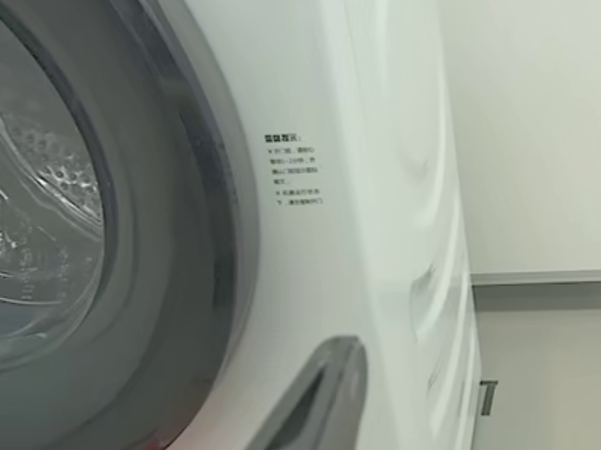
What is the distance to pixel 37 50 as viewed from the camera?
46.9 centimetres

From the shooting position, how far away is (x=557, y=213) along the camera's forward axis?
1.078 meters

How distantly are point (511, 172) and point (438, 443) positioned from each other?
531mm

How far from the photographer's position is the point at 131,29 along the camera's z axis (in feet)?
1.426

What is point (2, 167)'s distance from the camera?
1.873ft

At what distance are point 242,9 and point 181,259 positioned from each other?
0.483 feet

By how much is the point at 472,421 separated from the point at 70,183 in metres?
0.552

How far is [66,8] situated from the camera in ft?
1.467

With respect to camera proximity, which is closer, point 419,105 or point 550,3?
point 419,105

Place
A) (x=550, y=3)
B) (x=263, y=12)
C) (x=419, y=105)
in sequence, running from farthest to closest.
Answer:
(x=550, y=3) > (x=419, y=105) > (x=263, y=12)

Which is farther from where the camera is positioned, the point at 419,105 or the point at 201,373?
the point at 419,105

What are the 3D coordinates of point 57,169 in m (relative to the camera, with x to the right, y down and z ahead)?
(-0.156, -0.033, 0.551)

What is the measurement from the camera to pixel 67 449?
556mm

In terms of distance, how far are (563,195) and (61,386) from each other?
0.763 meters

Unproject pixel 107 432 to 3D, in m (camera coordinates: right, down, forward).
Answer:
(-0.133, 0.144, 0.539)

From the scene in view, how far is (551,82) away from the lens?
1.017 m

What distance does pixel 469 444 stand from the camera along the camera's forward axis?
2.761ft

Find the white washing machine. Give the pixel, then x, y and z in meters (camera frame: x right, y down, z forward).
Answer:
(375, 123), at (0.049, -0.067, 0.515)
